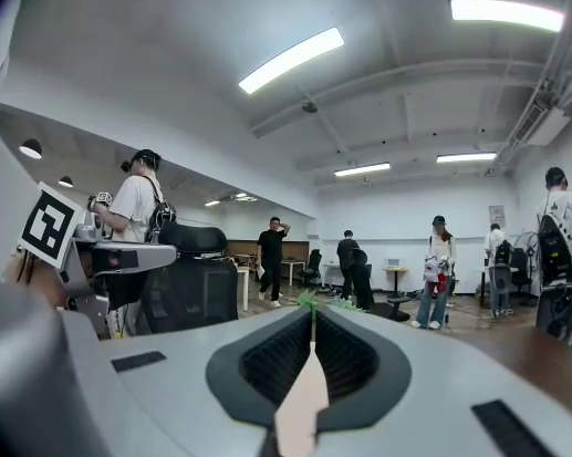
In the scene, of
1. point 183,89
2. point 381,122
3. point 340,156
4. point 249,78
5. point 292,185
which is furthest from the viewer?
point 292,185

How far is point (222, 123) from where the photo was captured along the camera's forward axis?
267.5cm

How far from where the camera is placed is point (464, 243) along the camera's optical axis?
8.551 ft

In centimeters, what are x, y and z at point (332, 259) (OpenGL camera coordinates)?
(139.5, -95.3, -489.0)

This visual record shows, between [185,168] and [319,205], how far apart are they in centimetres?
398.6

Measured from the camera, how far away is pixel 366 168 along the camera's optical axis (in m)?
3.022

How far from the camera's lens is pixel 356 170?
10.397ft

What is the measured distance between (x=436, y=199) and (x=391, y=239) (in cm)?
157.1

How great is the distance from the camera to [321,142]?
3.402m

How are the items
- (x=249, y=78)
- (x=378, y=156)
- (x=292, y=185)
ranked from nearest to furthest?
(x=249, y=78) < (x=378, y=156) < (x=292, y=185)

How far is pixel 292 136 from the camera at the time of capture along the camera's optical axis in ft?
11.068

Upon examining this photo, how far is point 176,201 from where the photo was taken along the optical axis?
19.153 feet

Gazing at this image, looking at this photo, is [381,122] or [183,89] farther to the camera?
[381,122]

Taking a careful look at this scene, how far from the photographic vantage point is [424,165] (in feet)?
9.986

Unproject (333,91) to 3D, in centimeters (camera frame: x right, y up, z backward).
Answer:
(62.7, 201.6, -195.2)

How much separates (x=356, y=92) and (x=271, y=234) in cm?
285.7

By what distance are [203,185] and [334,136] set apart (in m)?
5.086

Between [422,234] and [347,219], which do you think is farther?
[347,219]

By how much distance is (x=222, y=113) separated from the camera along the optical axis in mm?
2645

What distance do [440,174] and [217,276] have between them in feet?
15.484

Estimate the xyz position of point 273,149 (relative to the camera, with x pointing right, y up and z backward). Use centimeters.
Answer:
(-32.2, 184.4, -374.2)

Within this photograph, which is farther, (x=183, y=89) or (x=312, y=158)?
(x=312, y=158)

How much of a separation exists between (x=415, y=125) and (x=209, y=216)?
693.9cm
